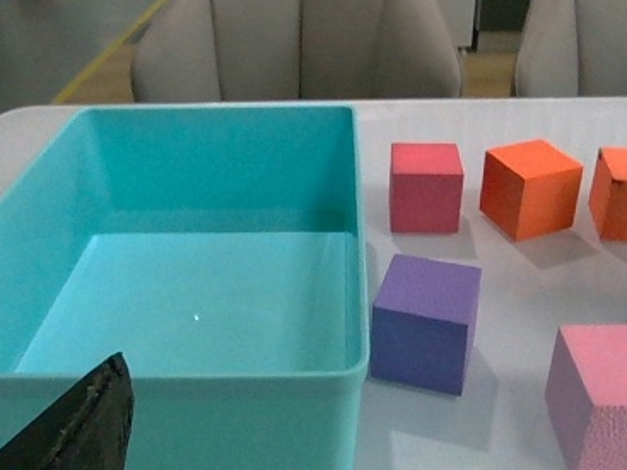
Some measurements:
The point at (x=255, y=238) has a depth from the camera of 0.579 m.
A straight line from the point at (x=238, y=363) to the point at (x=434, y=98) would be 0.583 m long.
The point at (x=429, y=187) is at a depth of 0.552 m.
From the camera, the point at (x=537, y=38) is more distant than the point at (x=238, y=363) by 0.480 m.
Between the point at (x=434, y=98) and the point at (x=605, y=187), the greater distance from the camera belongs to the point at (x=434, y=98).
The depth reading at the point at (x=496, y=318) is 0.488 m.
